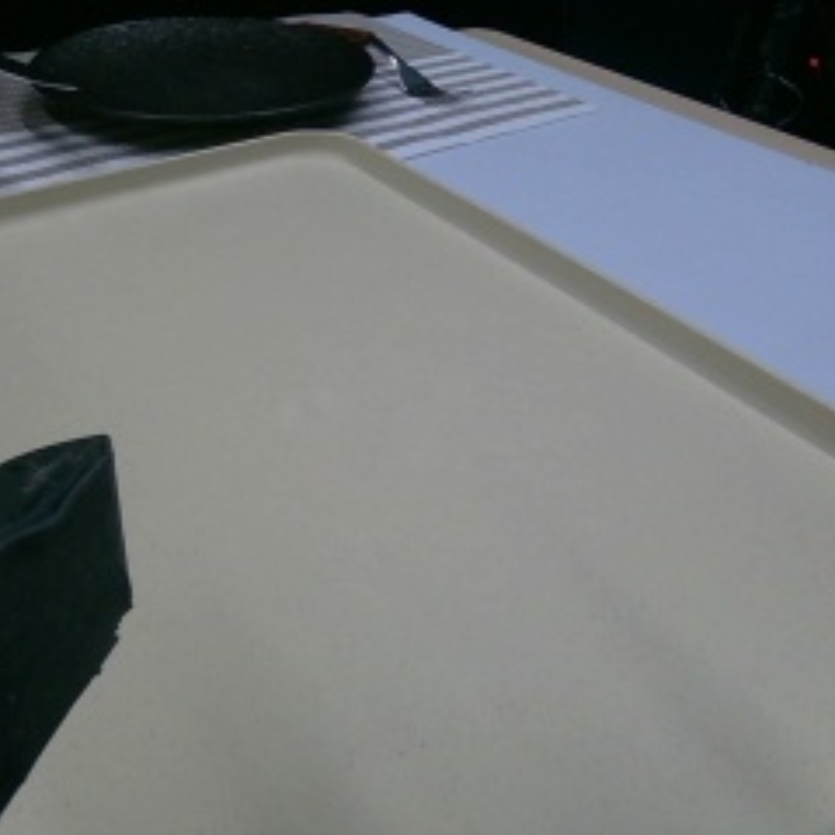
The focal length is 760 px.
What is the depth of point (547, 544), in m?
0.21
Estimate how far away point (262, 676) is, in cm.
18.0
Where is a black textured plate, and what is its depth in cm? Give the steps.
Location: (186, 71)
Edges: (36, 71), (374, 71)
Size in pixels = 374 − 36 = 338 px
Real size ≈ 20.6 cm
Distance = focal length × real size / size in pixels = 760 × 20.6 / 338 = 46.3 cm
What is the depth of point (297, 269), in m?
0.32
